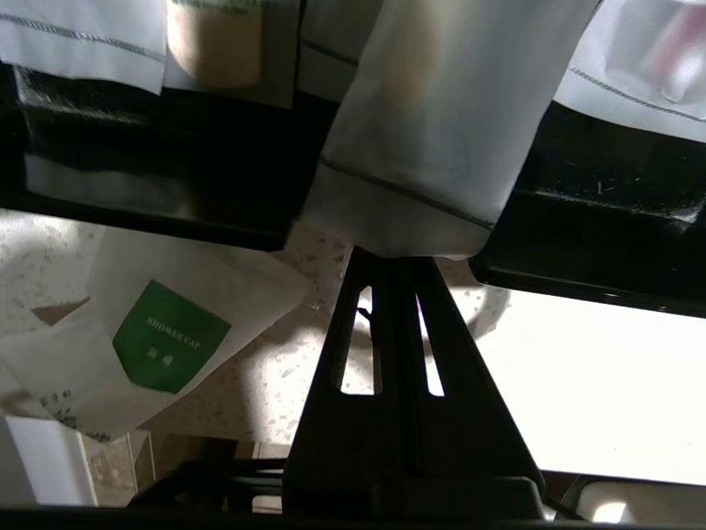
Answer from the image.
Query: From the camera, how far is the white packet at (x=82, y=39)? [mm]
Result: 112 mm.
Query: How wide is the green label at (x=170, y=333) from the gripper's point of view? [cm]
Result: That'd be about 3 cm.
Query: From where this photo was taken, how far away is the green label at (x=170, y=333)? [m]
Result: It's roughly 0.15 m from the lens.
